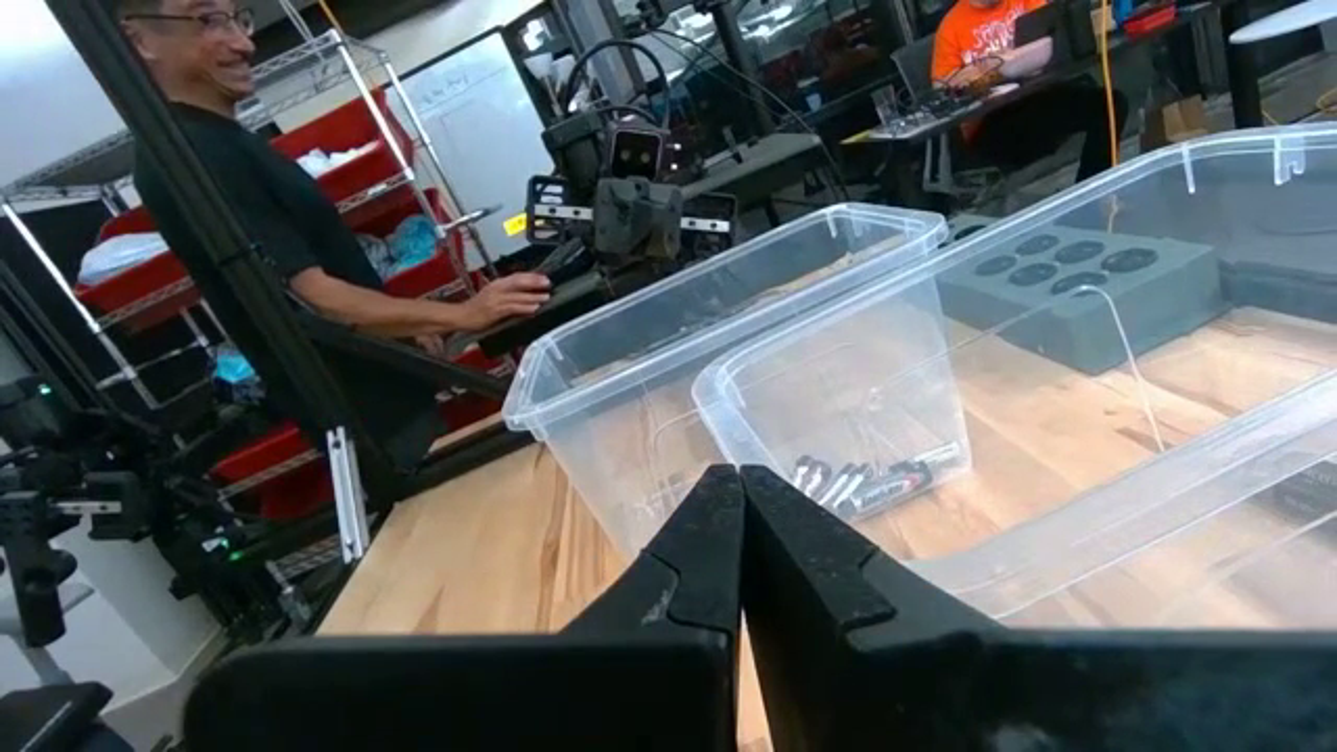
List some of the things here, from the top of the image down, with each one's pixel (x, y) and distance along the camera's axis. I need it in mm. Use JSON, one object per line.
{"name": "metal wire shelf", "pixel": [318, 65], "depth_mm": 2982}
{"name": "whiteboard", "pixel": [65, 107], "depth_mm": 2586}
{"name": "whiteboard", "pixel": [477, 111], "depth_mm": 3087}
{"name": "red storage bin", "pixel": [352, 126], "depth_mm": 2733}
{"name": "red storage bin", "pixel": [433, 276], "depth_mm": 2507}
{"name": "red storage bin", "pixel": [124, 289], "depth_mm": 2327}
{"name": "gray foam block", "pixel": [1162, 291], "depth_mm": 436}
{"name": "clear plastic bin", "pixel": [606, 391], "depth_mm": 360}
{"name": "clear plastic bin", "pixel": [1108, 402], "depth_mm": 406}

